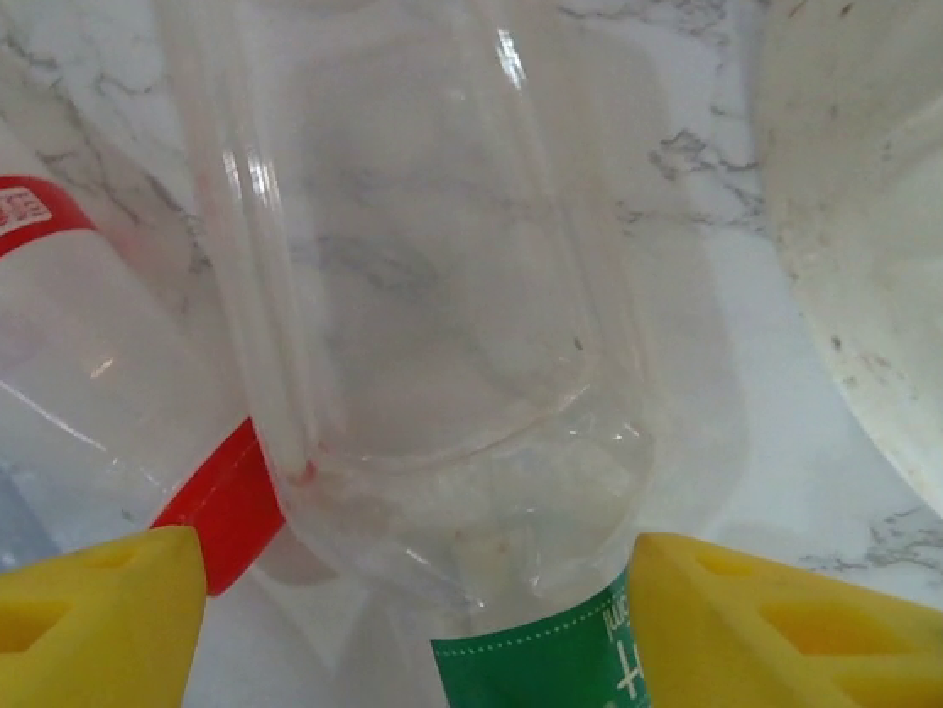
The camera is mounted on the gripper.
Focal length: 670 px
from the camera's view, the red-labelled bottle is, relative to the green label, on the left.
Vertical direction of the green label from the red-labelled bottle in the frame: down
